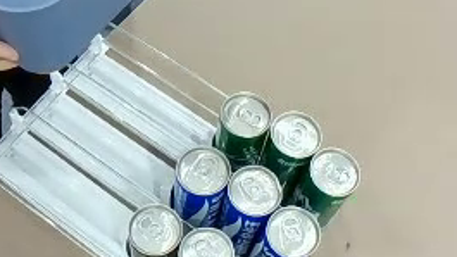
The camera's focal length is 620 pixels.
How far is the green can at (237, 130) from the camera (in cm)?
58.0
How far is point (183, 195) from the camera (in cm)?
60.2
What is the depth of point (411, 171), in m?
0.759
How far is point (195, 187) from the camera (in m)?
0.580
